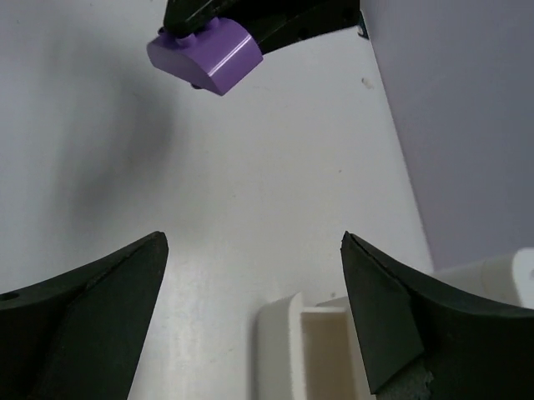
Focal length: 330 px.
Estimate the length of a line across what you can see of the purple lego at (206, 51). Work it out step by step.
Actual span ≈ 4.3 cm
Endpoints: (178, 77), (237, 23)
Span in pixels = √((237 − 178)² + (77 − 23)²) = 80 px
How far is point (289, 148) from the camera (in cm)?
51.7
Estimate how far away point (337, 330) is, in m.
0.41
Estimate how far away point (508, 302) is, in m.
0.21
